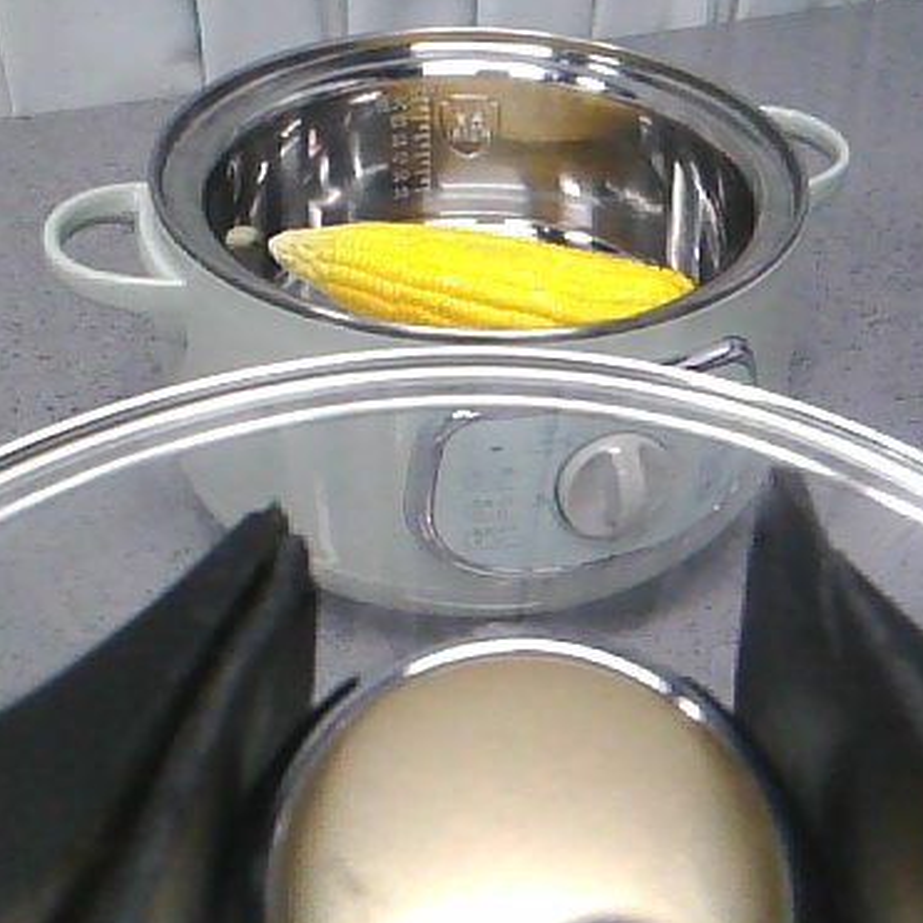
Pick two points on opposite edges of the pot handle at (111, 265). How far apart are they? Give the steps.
Physical size ≈ 3.2 cm
Edges: (66, 284), (158, 247)
Size in pixels = √((158 − 66)² + (284 − 247)²) = 99 px
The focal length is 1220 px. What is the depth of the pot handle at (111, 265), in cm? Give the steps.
Depth = focal length × physical size ÷ size in pixels = 1220 × 3.2 ÷ 99 = 39.4 cm
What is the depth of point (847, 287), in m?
0.640
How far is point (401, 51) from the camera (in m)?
0.530
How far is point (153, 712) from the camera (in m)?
0.080
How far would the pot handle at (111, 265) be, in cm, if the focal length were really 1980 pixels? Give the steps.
Depth = focal length × physical size ÷ size in pixels = 1980 × 3.2 ÷ 99 = 64.0 cm
